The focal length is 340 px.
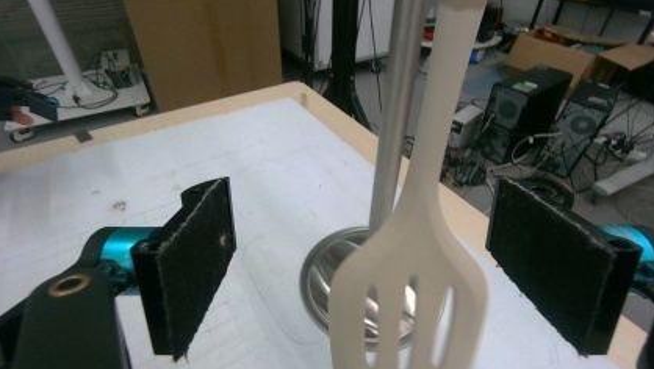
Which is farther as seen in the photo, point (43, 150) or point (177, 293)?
point (43, 150)

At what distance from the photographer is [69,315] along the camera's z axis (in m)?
0.049

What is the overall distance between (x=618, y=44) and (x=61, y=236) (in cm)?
280.0

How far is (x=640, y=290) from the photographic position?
0.065 metres

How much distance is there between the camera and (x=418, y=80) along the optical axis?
2.396 meters

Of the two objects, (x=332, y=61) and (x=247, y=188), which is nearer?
(x=247, y=188)

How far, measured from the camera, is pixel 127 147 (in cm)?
54.6

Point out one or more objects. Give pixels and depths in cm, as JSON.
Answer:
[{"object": "pole", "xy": [396, 114], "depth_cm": 22.3}, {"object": "spatula", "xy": [409, 263], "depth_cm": 15.2}]

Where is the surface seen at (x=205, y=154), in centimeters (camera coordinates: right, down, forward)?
(-19.1, -4.8, 53.4)

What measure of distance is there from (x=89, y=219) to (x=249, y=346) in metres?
0.276

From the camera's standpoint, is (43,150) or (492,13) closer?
(43,150)

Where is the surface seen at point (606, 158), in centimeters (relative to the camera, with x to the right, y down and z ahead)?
(134.5, -12.5, 163.4)

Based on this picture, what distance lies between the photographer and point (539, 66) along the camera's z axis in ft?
5.294

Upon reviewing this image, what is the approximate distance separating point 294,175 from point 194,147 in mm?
183

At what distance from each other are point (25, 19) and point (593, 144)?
133.23 inches

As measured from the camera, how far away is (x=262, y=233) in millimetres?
404

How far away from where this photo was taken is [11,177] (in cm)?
48.5

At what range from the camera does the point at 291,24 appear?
218.0 centimetres
